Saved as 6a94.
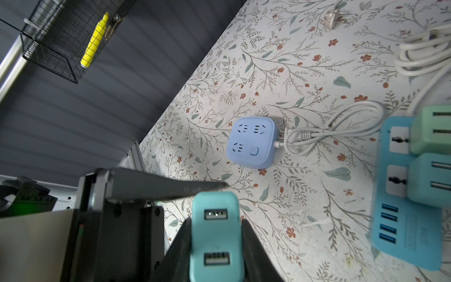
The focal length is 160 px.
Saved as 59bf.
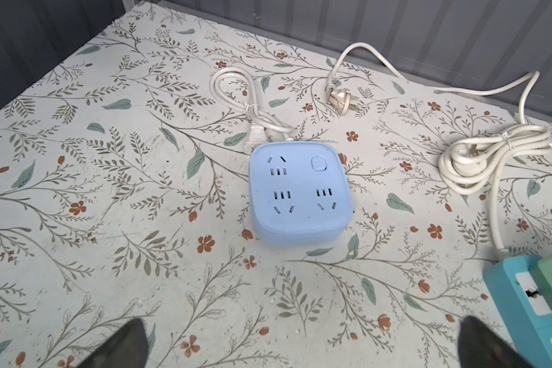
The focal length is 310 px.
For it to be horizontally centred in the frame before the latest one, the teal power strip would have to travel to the left.
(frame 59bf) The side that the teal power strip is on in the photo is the right.
